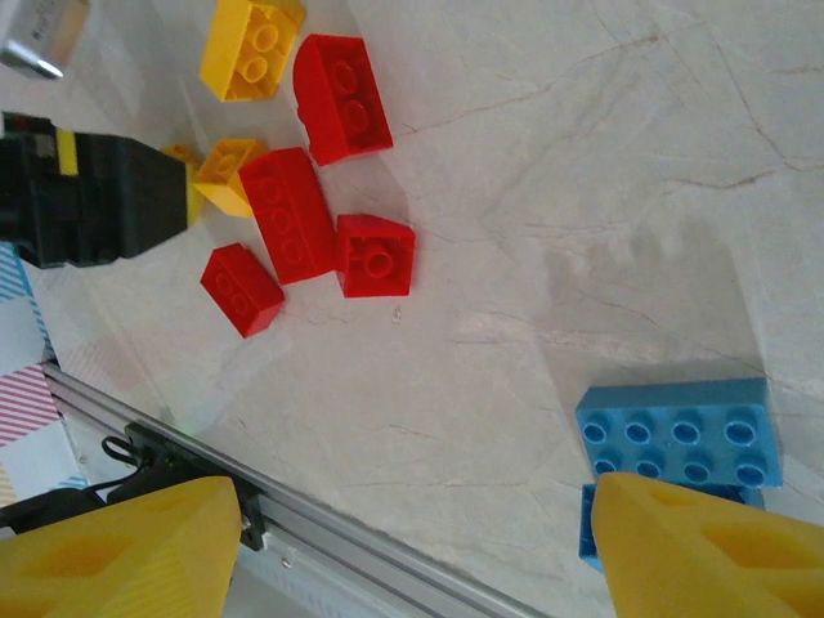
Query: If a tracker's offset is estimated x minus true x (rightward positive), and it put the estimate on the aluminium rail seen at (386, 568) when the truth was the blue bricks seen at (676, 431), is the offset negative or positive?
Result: Negative
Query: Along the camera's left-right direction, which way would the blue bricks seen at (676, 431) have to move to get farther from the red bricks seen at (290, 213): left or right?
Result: Right
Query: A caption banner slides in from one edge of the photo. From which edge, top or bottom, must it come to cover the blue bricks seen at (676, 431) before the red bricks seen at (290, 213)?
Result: Bottom
